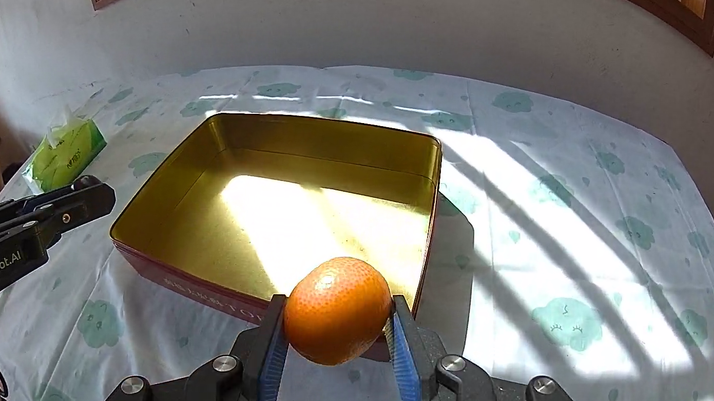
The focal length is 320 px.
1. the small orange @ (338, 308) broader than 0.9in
yes
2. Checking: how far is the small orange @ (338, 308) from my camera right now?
9.8cm
